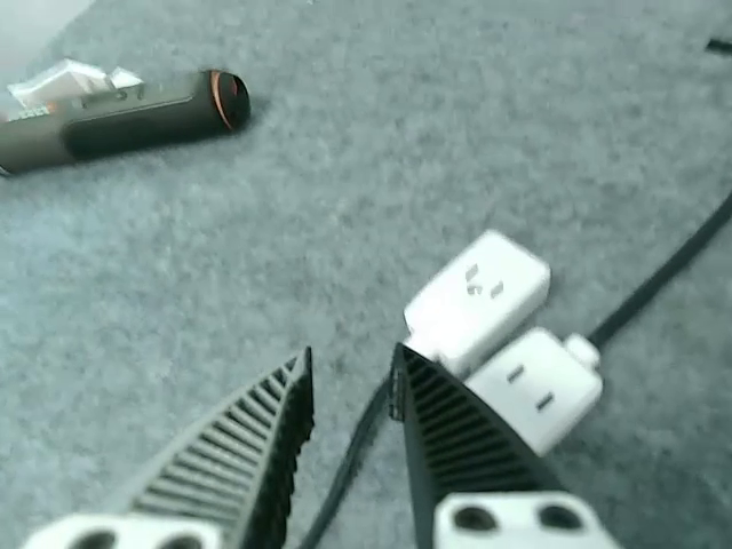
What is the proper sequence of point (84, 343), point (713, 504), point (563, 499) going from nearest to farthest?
point (563, 499) < point (713, 504) < point (84, 343)

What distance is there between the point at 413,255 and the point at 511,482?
114 mm

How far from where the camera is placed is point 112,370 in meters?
0.19

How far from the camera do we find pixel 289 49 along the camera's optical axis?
0.842ft

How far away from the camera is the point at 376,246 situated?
0.632 feet

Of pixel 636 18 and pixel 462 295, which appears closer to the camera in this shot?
pixel 462 295

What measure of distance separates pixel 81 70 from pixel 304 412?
0.26 metres

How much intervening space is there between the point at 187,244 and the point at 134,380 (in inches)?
2.15

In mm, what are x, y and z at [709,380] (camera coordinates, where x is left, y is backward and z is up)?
(-107, -157, -34)

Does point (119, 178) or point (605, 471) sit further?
point (119, 178)

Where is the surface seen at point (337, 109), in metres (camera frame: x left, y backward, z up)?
(0.007, -0.230, 0.071)

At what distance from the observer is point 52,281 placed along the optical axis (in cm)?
22.0

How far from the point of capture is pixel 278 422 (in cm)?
9.8

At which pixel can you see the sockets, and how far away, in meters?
[498, 332], 0.162 meters

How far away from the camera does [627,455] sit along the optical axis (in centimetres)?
15.0

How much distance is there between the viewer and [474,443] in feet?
0.30

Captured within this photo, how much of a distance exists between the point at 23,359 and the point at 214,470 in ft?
0.52

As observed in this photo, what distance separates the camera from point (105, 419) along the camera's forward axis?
184mm
